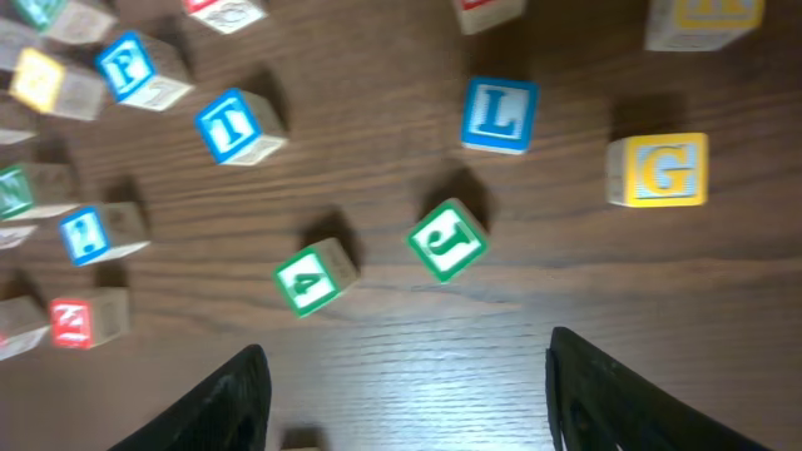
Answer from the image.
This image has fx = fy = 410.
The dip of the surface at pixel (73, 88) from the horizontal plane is 89 degrees.
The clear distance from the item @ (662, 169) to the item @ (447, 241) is 59 millimetres.
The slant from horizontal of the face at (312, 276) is 1 degree.
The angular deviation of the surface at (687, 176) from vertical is 88 degrees.
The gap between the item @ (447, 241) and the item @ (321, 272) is 41 millimetres.
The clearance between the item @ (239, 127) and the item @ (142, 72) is 33 millimetres.
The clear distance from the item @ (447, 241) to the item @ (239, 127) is 90 millimetres.
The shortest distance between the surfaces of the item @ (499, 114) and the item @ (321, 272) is 88 millimetres.
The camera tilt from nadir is 14 degrees.
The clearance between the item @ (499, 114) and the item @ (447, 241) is 24 millimetres.
